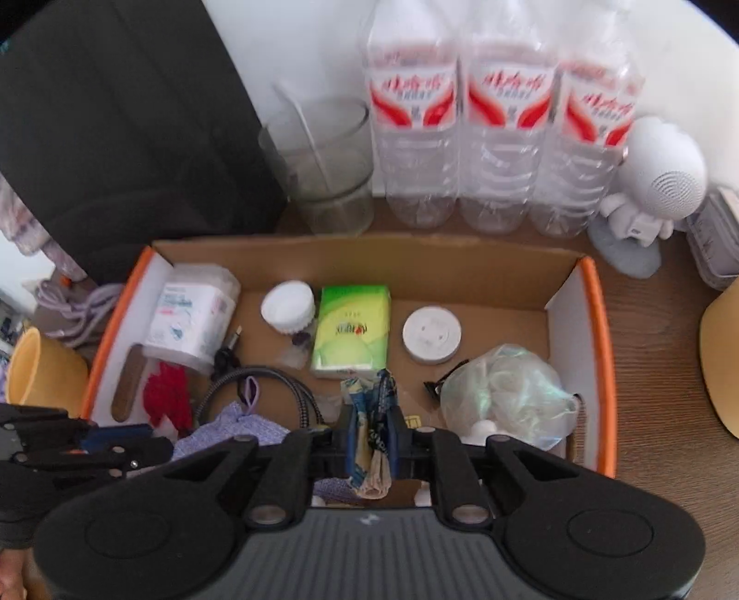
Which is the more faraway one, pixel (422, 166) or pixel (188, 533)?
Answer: I'd go with pixel (422, 166).
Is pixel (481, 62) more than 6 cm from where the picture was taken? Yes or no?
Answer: yes
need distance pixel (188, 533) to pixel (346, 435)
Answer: roughly 6.3 cm
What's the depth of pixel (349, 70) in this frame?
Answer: The depth is 20.8 cm.
